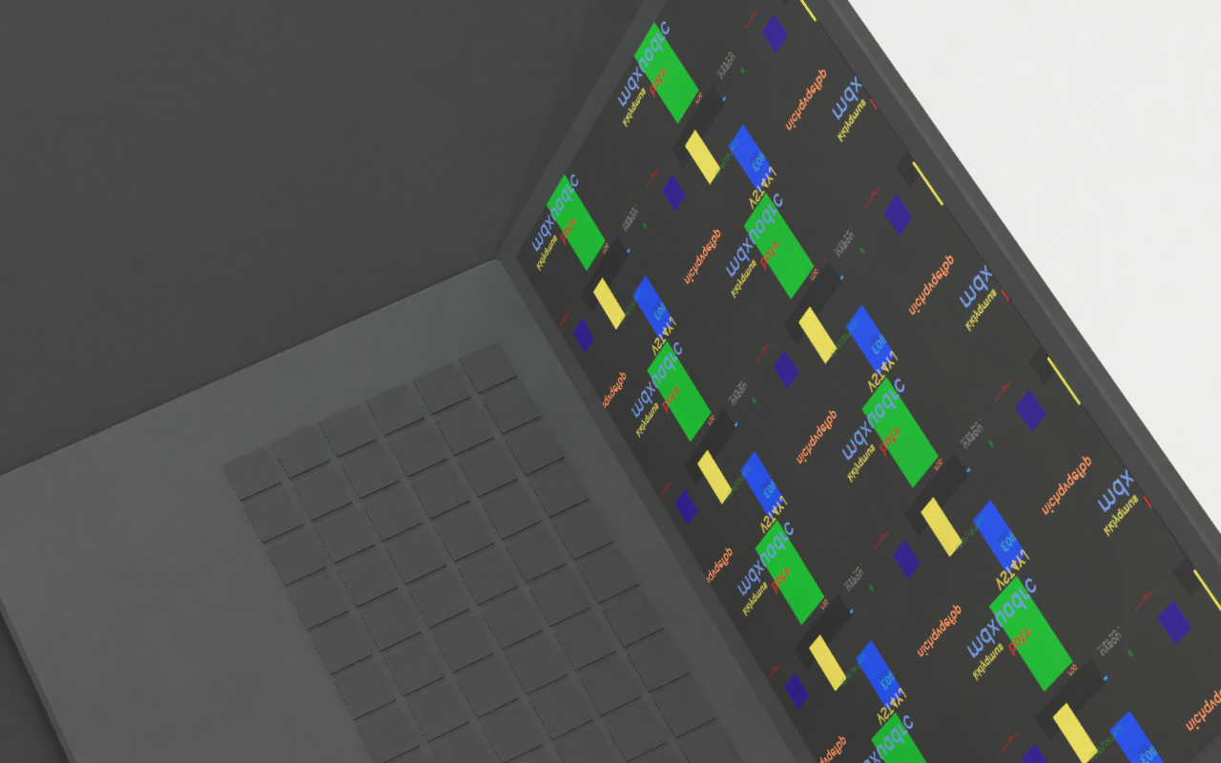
Is it the case that the spot at pixel (303, 722) lies farther from the camera than the spot at pixel (1132, 660)? Return a boolean.
True
Which is nearer to us in this shot, the spot at pixel (623, 590) or the spot at pixel (1086, 329)?
spot at pixel (623, 590)
Please determine how far apart the spot at pixel (1132, 660) and the spot at pixel (406, 699) are. Give it in inches. Just the number.
10.5
How far is the spot at pixel (746, 449) from the spot at pixel (1086, 329)? Give it in inches. Just the number.
34.0
What is the depth value of the spot at pixel (746, 449)? Give it in inches. Just the number.
37.1
Give me the depth of the spot at pixel (795, 641). Give it in inches. Just the number.
36.9
Depth reading at the spot at pixel (406, 699)? Give it in inches. Just the number.
37.7
